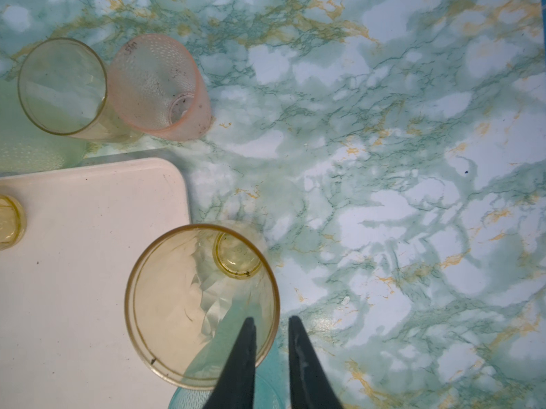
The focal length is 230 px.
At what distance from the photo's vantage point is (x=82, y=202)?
25.4 centimetres

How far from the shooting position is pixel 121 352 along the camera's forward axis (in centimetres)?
25.7

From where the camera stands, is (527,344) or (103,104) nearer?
(103,104)

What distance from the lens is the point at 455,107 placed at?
0.271m

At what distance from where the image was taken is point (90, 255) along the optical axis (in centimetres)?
25.6

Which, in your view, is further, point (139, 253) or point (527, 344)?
point (527, 344)

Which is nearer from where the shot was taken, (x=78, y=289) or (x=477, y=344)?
(x=78, y=289)

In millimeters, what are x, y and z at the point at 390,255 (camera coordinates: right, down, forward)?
(135, 55, 270)

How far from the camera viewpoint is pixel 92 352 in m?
0.256

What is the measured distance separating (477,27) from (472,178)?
0.165m

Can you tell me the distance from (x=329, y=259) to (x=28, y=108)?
30.8 cm

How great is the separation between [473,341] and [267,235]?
26.3 cm

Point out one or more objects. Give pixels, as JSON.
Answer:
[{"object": "amber glass", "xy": [201, 305]}]

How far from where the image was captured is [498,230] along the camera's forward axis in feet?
0.902

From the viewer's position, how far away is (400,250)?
270mm

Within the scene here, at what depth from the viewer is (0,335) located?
0.253m

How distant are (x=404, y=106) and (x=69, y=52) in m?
0.333

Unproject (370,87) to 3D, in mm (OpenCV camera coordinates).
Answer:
(112, -125, 266)
